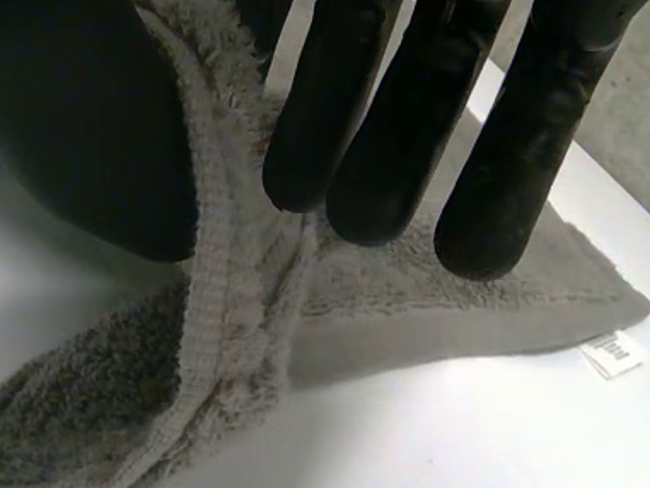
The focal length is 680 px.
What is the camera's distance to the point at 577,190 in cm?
54.5

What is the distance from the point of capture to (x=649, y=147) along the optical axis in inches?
23.69

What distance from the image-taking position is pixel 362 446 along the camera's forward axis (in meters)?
0.27

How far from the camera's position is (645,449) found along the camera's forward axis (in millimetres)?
355

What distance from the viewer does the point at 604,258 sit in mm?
466

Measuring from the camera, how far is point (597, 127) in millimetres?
623

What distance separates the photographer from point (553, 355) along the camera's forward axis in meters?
0.36

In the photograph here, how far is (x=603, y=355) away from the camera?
38.6 centimetres

